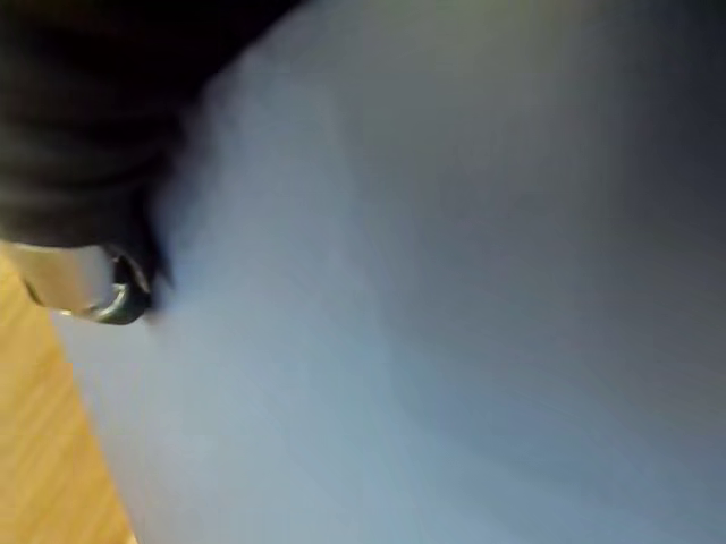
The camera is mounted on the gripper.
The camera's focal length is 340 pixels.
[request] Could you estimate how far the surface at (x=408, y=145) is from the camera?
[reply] 0.086 m
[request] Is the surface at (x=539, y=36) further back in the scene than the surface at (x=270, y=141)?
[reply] No
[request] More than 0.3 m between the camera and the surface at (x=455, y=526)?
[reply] No
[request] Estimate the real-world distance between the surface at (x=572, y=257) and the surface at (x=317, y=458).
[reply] 0.124 m
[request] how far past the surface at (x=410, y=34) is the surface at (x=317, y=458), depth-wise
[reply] 0.056 m
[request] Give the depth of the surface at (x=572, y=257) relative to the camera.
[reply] 0.077 m
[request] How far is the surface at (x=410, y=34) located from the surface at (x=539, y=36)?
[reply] 0.032 m
